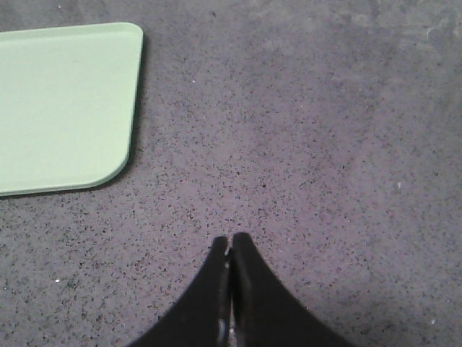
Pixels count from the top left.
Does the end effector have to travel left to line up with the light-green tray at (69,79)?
yes
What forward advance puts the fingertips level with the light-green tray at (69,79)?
32.4 centimetres
